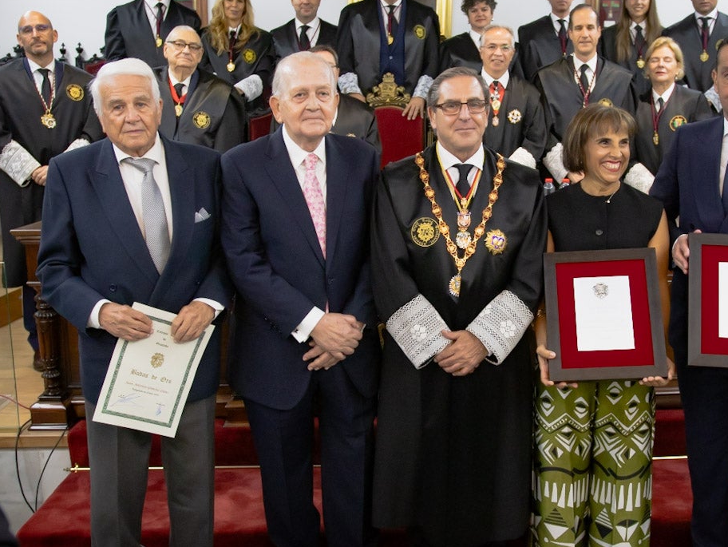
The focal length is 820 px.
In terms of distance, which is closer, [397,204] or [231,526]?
[397,204]

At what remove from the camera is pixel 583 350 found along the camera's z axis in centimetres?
217

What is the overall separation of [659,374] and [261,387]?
109 cm

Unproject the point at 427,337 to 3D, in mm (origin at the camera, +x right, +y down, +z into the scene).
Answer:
(171, 172, 2183)

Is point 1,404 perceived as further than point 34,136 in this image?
No

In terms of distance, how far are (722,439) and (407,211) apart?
119 cm

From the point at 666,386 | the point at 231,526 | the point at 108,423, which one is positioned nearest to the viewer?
the point at 108,423

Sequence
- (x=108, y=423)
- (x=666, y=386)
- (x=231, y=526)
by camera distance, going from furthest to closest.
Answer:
(x=666, y=386) → (x=231, y=526) → (x=108, y=423)

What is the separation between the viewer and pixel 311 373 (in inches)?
90.9

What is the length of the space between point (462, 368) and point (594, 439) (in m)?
0.47

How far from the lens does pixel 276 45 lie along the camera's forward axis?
226 inches

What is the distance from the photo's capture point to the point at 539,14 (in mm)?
6970

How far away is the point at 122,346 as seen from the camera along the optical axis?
7.16 feet

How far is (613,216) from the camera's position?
2240 mm

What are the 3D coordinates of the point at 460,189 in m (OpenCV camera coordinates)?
(0.27, -0.24, 2.29)

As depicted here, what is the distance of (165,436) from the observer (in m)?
2.26

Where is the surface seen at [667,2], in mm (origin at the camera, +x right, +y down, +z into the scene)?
(2646, -2358, 7005)

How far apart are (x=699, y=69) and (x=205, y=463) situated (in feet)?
15.8

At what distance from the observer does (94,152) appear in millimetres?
2244

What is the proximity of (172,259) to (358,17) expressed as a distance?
3678 millimetres

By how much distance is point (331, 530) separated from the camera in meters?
2.44

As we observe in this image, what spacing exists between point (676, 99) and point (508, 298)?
2.77 metres

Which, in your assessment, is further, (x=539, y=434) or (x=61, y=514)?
(x=61, y=514)
